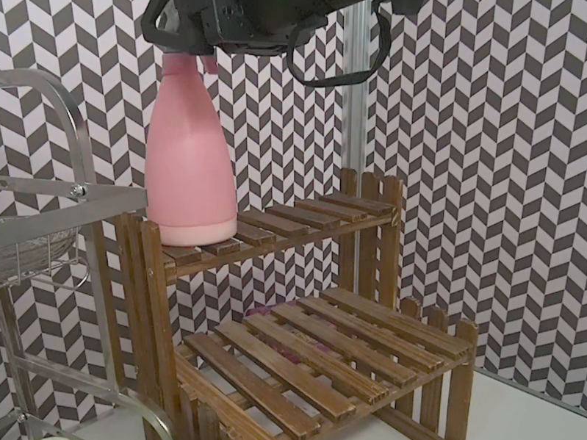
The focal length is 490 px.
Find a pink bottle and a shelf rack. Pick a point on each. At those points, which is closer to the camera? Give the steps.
Pink bottle: at (189, 164), depth: about 39.2 cm
Shelf rack: at (311, 363), depth: about 46.2 cm
Depths: 39.2 < 46.2
Closer to the camera: pink bottle
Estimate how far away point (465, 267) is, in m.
0.809
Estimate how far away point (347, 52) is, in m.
0.842
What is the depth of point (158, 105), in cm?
39.5
